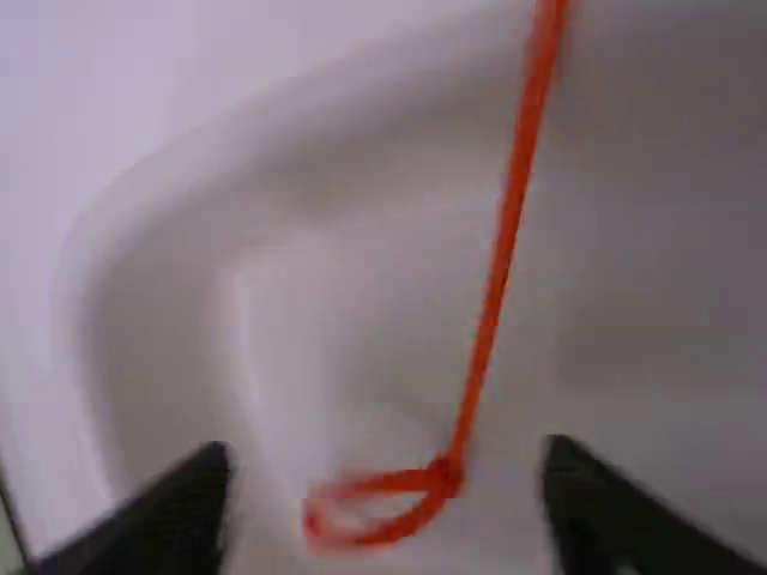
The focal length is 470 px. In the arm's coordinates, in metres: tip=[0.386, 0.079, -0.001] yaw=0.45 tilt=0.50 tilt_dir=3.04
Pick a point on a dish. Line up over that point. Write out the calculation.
Dish: at (155, 264)
Where the gripper would land: (443, 399)
Offset right in the picture ≈ -0.071 m
Offset up in the picture ≈ 0.037 m
Picture right, in the arm's axes = (cos(yaw), sin(yaw)) = (cos(0.45), sin(0.45)) = (0.900, 0.435)
Picture up, in the arm's axes = (-sin(yaw), cos(yaw)) = (-0.435, 0.900)
Move = offset right × picture right + offset up × picture up = -0.071 × (0.900, 0.435) + 0.037 × (-0.435, 0.900) = (-0.080, 0.002) m
Goal = tip + move = (0.386, 0.079) + (-0.080, 0.002) = (0.306, 0.081) m
Length of the move = √((-0.080)² + 0.002²) = 0.080 m
Lined up before moving (within 0.02 m)? 0.080 ≥ 0.02, so no
